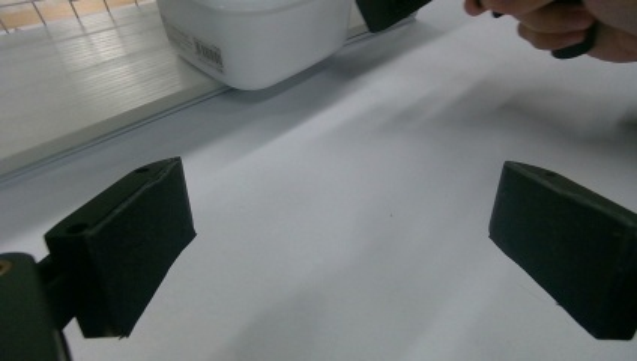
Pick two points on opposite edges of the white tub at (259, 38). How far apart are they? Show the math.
Actual size ≈ 12.2 cm
Edges: (173, 45), (340, 45)
Apparent size = 340 - 173 = 167 px
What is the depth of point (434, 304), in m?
0.149
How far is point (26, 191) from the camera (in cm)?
17.6
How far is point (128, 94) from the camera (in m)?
0.214
